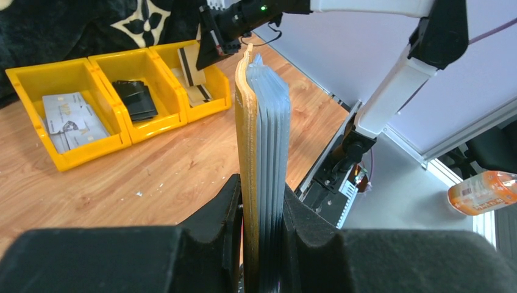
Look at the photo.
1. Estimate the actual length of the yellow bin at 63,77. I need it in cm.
18.3
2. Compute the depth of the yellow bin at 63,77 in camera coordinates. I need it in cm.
48.1
